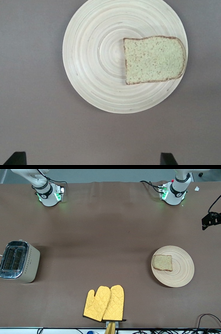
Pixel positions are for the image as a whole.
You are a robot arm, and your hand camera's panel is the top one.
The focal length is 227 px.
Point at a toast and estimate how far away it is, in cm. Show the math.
Pixel: (155, 60)
Edges: (125, 61), (186, 57)
Size in pixels = √((186 - 125)² + (61 - 57)²) = 61 px
Physical size ≈ 14.6 cm
Distance from the camera = focal length × physical size / size in pixels = 227 × 14.6 / 61 = 54.3 cm
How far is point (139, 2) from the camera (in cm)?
54.3
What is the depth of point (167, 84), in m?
0.558
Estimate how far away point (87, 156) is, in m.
0.630
